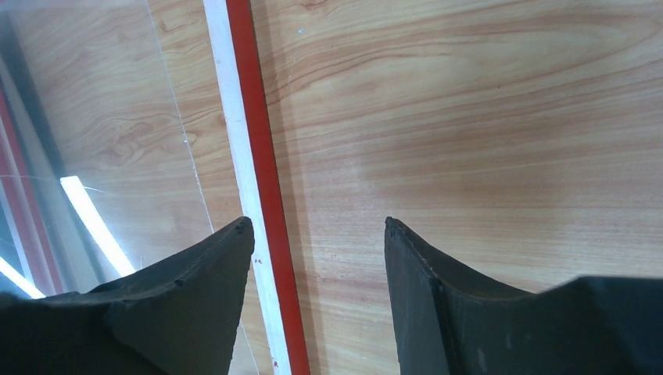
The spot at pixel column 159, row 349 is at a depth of 7 centimetres.
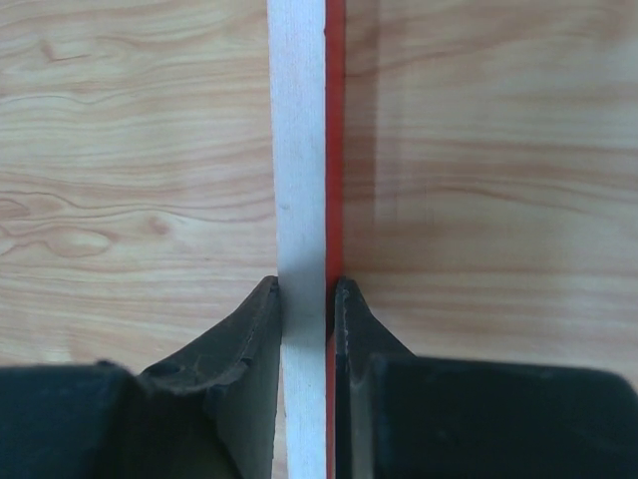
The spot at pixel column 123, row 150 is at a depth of 17 centimetres.
